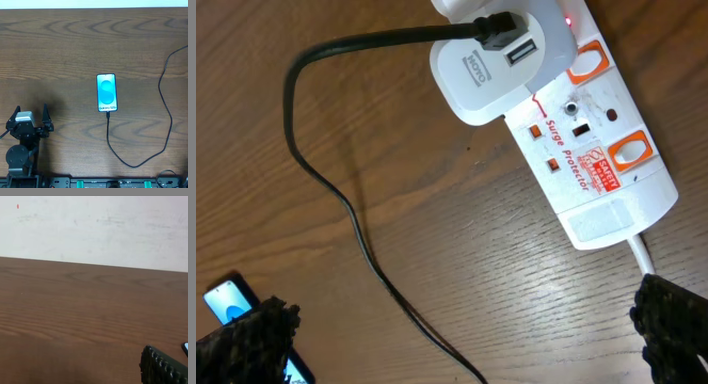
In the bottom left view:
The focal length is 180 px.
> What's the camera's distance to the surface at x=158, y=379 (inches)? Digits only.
3.3
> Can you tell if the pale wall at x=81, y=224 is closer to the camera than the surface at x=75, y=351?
No
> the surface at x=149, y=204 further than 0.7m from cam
No
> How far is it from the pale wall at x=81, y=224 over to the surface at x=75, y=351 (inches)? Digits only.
16.1
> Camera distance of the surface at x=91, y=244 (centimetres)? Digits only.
60.1
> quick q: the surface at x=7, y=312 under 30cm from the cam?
No
